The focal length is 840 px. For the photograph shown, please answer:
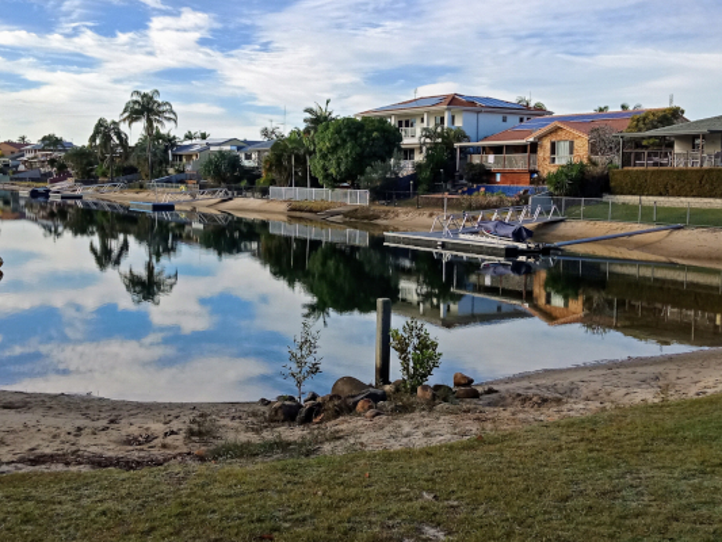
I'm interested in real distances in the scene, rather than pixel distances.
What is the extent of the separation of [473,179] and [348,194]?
1169 centimetres

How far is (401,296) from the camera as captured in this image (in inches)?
1308

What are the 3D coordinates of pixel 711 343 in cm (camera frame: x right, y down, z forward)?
(947, 196, 2295)

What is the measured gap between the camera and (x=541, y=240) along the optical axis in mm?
53167

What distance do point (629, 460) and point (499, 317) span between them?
18390 millimetres

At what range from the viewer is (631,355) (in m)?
21.4

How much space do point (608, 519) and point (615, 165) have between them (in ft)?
181

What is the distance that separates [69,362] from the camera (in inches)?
823

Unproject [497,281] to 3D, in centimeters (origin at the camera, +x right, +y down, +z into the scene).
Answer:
(608, 45, 3758)

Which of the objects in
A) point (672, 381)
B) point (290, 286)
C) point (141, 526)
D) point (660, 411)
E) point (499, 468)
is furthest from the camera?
point (290, 286)

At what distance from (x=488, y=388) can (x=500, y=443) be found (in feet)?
18.3

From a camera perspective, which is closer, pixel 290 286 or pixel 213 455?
pixel 213 455

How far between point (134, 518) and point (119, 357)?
1427 centimetres

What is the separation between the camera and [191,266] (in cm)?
4298

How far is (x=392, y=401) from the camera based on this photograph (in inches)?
575

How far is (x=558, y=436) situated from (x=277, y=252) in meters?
39.4

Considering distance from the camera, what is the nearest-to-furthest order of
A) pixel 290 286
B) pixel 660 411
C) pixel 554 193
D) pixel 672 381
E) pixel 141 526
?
1. pixel 141 526
2. pixel 660 411
3. pixel 672 381
4. pixel 290 286
5. pixel 554 193

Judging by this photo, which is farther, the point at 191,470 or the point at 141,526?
the point at 191,470

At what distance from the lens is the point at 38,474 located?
969cm

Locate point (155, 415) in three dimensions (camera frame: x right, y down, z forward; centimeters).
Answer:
(-376, 263, 1527)

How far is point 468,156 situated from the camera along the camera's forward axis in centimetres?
7723

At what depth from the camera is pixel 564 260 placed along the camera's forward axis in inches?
1762

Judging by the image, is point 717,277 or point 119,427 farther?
point 717,277
